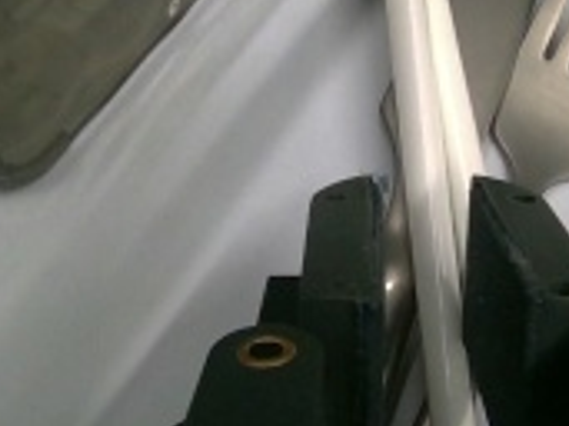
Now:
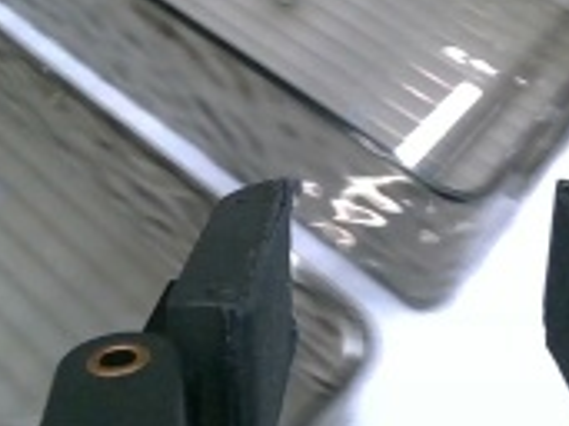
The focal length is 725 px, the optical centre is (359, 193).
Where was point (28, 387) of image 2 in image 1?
out of view
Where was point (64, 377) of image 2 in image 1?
on the gripper
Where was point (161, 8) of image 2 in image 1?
out of view
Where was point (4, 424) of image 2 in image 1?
out of view
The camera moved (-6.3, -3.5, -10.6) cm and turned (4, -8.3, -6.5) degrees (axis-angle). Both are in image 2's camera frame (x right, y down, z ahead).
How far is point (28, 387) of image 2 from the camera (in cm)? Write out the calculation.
Match in image 1: out of view, so can't triangulate
Estimated depth ≈ 22.0 cm
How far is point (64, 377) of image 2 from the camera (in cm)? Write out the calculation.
Match in image 1: it moves with the camera, so can't triangulate
Estimated depth ≈ 6.6 cm
